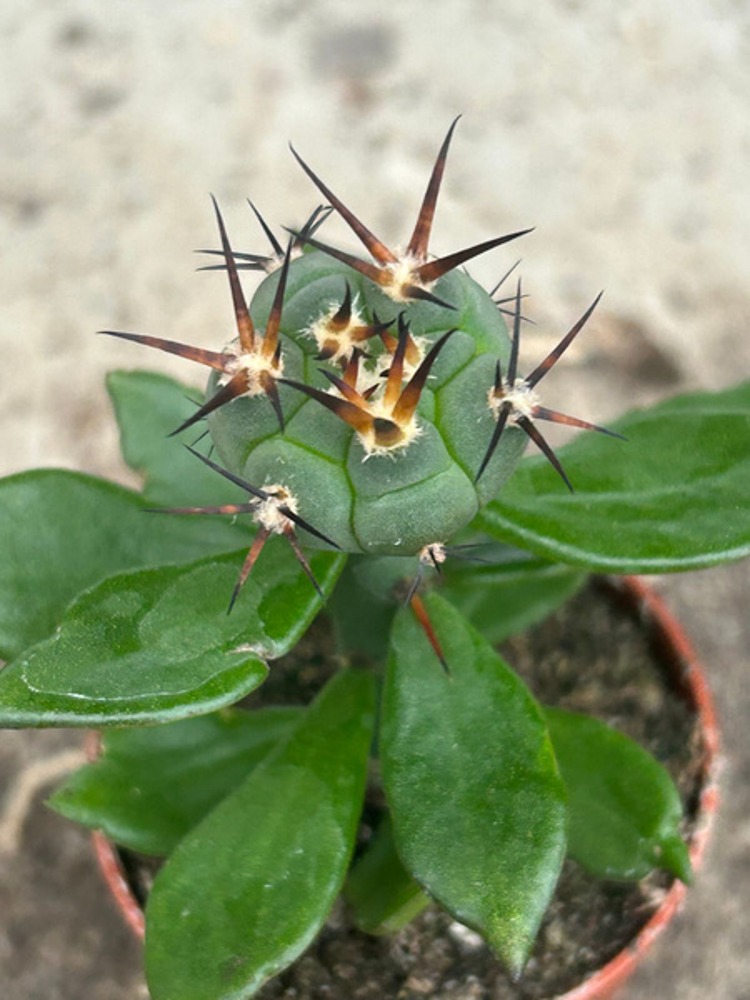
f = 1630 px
I'd like the distance from the camera to the point at x=12, y=849.

About 20.3 cm

Camera distance of the green cactus body?

About 11.6 cm

How far does the camera sit from the green leaf located at x=470, y=782?

About 12.5 cm

how far the green cactus body located at x=339, y=454 from the pot rim located at x=707, y=797

About 6.4 cm

I want the one farther from the camera, the point at x=374, y=407 or the pot rim located at x=707, y=797.

The pot rim located at x=707, y=797

Find the distance between the point at x=277, y=565 and the camera.

About 12.8 cm

